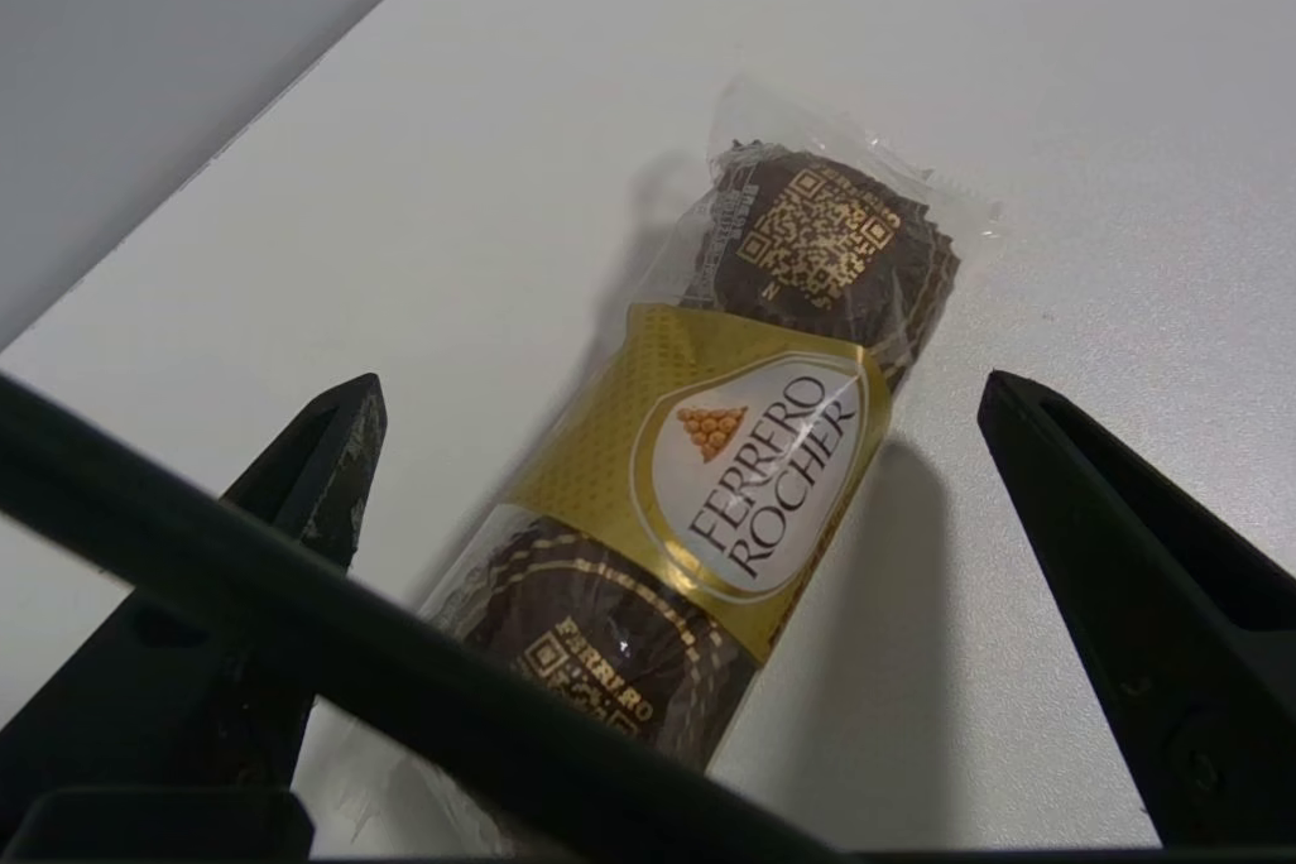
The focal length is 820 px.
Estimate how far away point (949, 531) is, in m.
0.141
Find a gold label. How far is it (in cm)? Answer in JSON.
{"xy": [704, 457], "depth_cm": 10.7}
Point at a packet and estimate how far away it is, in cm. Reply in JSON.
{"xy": [625, 581], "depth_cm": 10.3}
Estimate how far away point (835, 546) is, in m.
0.141
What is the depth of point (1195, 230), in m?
0.159
